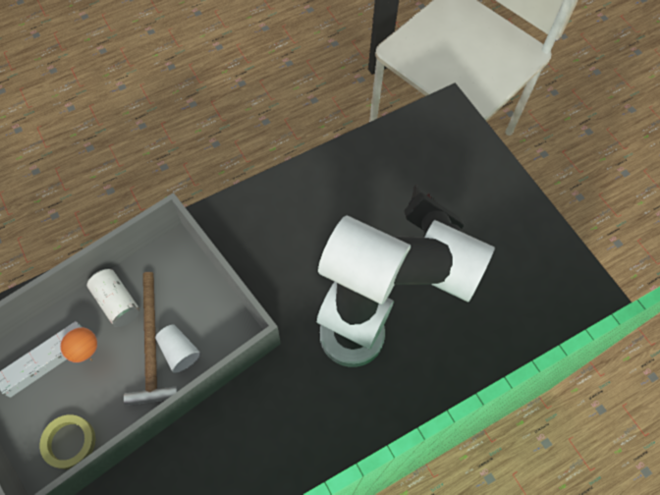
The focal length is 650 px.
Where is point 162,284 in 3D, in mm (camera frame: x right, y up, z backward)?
(-387, -85, -1488)

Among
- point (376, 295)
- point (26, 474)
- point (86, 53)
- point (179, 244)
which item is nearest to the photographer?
point (376, 295)

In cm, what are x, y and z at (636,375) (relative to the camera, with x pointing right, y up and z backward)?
(100.7, -42.1, -214.1)

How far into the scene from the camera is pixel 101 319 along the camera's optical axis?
1.449 m

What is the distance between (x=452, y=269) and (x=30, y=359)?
905mm

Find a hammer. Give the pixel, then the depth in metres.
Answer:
(149,353), 1.392 metres

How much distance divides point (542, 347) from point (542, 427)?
0.744 meters

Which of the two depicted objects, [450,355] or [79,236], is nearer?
[450,355]

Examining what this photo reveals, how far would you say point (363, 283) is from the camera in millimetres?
1037

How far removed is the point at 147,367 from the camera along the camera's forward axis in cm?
137.9

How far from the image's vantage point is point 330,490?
934 mm

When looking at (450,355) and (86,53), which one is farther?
(86,53)

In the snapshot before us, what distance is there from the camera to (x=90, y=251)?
55.08 inches

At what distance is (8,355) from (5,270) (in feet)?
3.192

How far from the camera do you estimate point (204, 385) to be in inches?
51.46

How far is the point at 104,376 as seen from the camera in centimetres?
139.5

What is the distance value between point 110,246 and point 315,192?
1.647 feet

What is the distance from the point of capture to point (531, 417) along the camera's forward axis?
2.077m
